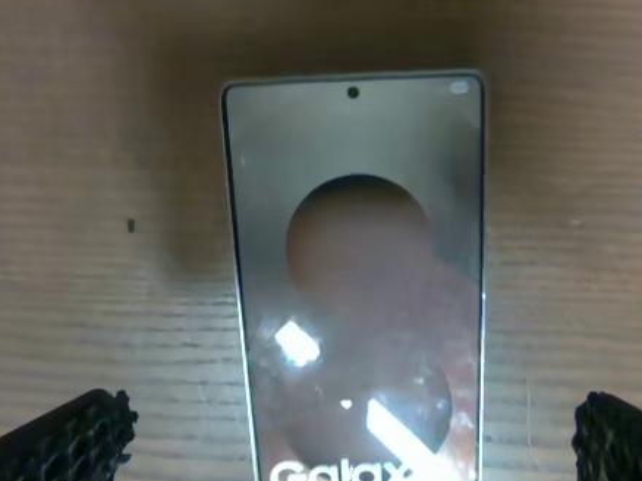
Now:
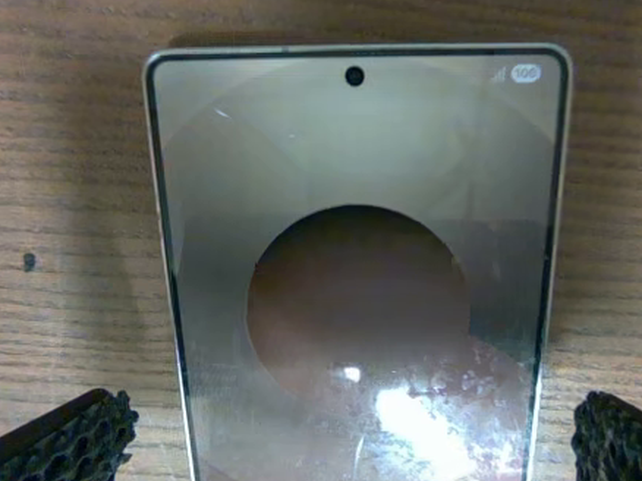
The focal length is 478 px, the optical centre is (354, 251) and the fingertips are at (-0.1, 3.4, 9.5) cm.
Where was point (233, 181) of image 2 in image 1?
[276, 162]
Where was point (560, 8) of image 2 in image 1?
[484, 29]
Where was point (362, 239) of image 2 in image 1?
[361, 198]
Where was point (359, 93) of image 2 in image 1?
[356, 102]
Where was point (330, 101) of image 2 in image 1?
[338, 109]
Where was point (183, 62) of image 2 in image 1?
[244, 87]
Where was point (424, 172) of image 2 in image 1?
[399, 150]
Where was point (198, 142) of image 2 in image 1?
[254, 140]
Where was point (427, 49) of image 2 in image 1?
[397, 75]
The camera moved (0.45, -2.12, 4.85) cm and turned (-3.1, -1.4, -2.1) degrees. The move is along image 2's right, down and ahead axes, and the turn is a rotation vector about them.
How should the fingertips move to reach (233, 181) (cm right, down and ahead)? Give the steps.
Match in image 1: (276, 162)
Lens distortion: small
Corrected for the turn = (276, 162) rotated by (3.1, 1.4, 2.1) degrees = (291, 133)
Disparity in x = 291 − 233 = 58 px
Pixels from centre = 291 − 354 = -63 px
Depth = (focal length × move right − pixels from centre × move ahead) / disparity = (478 × 0.45 − (-63) × 4.85) / 58 = (215.1 − (-305.55)) / 58 = 520.65 / 58 = 9.0 cm
Right of the camera = (x − centre x) × depth / focal length = (233 − 354) × 9.0 / 478 = -2.3 cm
Down from the camera = (y − centre y) × depth / focal length = (181 − 251) × 9.0 / 478 = -1.3 cm
Offset = (right, down, depth) − fingertips = (-2.3, -1.3, 9.0) − (-0.1, 3.4, 9.5) = (-2.2, -4.7, -0.5) cm
Between the fingers? no
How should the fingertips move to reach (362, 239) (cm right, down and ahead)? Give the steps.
Match in image 1: (361, 198)
Lens distortion: small
Corrected for the turn = (361, 198) rotated by (3.1, 1.4, 2.1) degrees = (375, 172)
Disparity in y = 172 − 239 = -67 px
Pixels from centre = 172 − 251 = -79 px
Depth = (focal length × move down − pixels from centre × move ahead) / disparity = (478 × (-2.12) − (-79) × 4.85) / (-67) = (-1013.36 − (-383.15)) / (-67) = -630.21 / (-67) = 9.4 cm
Right of the camera = (x − centre x) × depth / focal length = (362 − 354) × 9.4 / 478 = 0.2 cm
Down from the camera = (y − centre y) × depth / focal length = (239 − 251) × 9.4 / 478 = -0.2 cm
Offset = (right, down, depth) − fingertips = (0.2, -0.2, 9.4) − (-0.1, 3.4, 9.5) = (0.3, -3.6, -0.1) cm
Between the fingers? no
